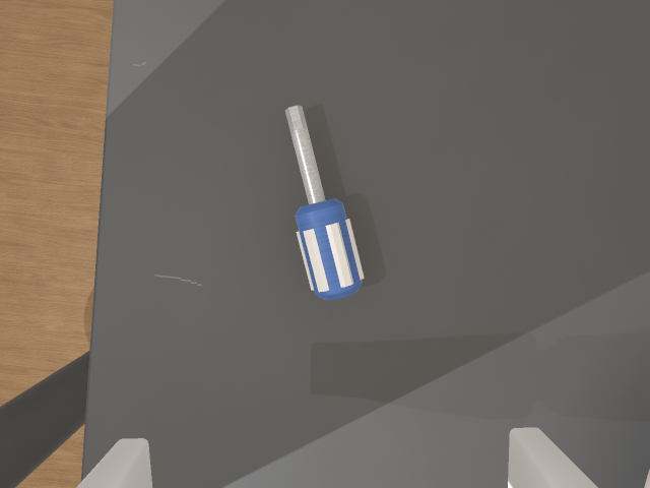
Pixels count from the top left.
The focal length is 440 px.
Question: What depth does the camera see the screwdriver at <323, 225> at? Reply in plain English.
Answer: The camera is 182 millimetres from the screwdriver at <323, 225>.

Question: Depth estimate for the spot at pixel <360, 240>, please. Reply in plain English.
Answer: The camera is 205 millimetres from the spot at pixel <360, 240>.

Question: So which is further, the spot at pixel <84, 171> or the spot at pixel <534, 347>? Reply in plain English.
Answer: The spot at pixel <84, 171> is farther.

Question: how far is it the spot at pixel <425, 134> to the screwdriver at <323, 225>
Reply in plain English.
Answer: 65 millimetres

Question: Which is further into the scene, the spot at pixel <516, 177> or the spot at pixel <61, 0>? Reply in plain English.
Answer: The spot at pixel <61, 0> is deeper.

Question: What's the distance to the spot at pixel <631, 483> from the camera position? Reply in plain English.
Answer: Approximately 216 millimetres.

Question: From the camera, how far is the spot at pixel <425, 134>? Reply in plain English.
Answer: The depth is 200 millimetres.

